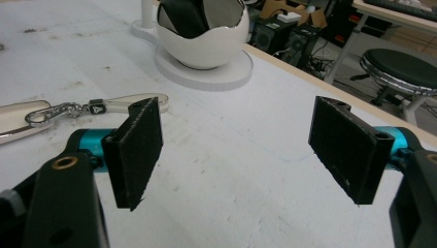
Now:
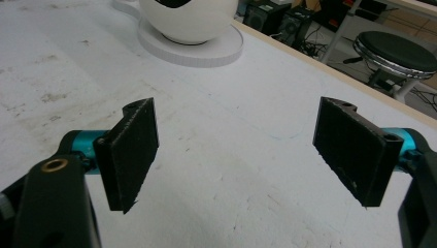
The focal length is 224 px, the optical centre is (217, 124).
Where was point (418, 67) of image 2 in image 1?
[426, 84]
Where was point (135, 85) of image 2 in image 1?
hidden
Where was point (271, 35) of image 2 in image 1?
[278, 52]
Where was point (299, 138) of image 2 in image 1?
[307, 161]
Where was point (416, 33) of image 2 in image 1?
[424, 49]
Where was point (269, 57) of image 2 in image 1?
[277, 80]
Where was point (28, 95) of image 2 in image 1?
[58, 120]
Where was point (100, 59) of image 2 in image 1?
[121, 84]
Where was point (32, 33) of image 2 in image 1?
[61, 61]
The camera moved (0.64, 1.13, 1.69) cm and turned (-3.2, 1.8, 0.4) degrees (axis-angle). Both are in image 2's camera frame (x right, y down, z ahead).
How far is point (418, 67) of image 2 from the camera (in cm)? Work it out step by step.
In image 1: (426, 84)
Lens distortion: small
With the camera's turn undone = (426, 84) rotated by (3.2, -1.8, -0.4) degrees = (415, 71)
Parallax in y = 71 - 67 = 4 px, too small to triangulate
Depth by eye ~ 81.1 cm
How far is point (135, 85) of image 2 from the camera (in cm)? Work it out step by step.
In image 1: hidden, so can't triangulate
Depth by eye ~ 25.8 cm
